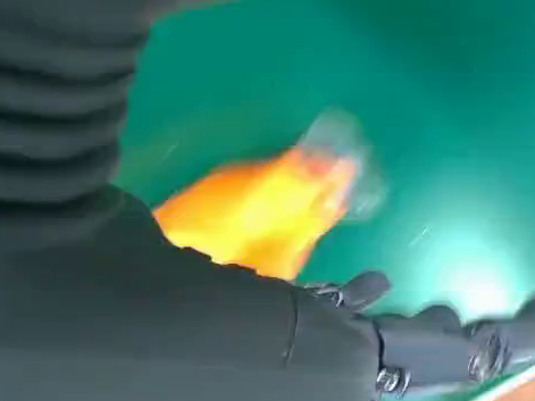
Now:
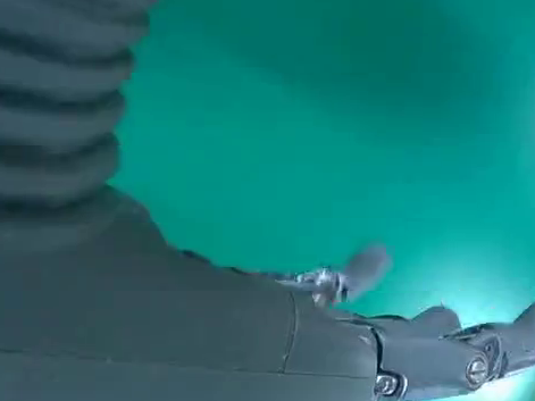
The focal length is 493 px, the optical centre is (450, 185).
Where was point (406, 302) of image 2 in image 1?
[398, 241]
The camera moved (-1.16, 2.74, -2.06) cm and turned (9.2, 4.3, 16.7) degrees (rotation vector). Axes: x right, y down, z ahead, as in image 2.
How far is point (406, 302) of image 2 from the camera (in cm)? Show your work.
Same point in image 1: (398, 241)
Lens distortion: small
Corrected for the turn = (398, 241) rotated by (-9.2, -4.3, -16.7) degrees = (389, 342)
Disparity in y = 342 - 302 = 40 px
Pixels from centre = 342 - 185 = 157 px
Depth = (focal length · move down - pixels from centre · move ahead) / disparity = (493 · 2.74 - 157 · (-2.06)) / 40 = (1350.82 - (-323.42)) / 40 = 1674.24 / 40 = 41.9 cm
